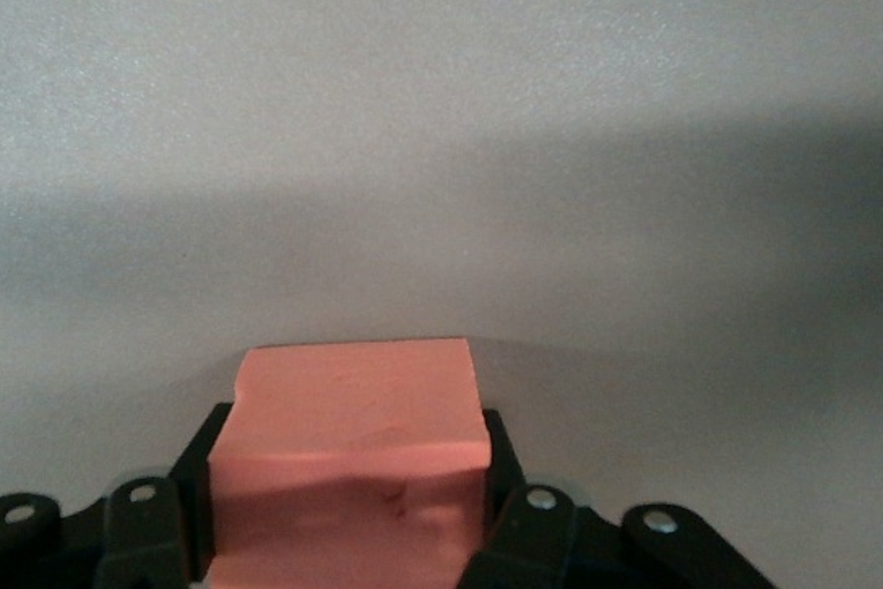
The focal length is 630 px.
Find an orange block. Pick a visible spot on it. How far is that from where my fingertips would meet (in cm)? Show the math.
Where the fingertips would meet: at (356, 457), depth ≈ 16.4 cm
Orange block: at (349, 460), depth ≈ 12.0 cm
Ahead = object depth - fingertip depth = 12.0 - 16.4 = -4.4 cm
Right of the fingertips ≈ 0.1 cm
Down from the fingertips ≈ -1.6 cm
Distance = √(ahead² + right² + down²) = √((-4.4)² + 0.1² + (-1.6)²) = 4.7 cm
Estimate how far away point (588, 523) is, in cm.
11.5
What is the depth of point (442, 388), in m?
0.14
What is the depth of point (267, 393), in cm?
14.5
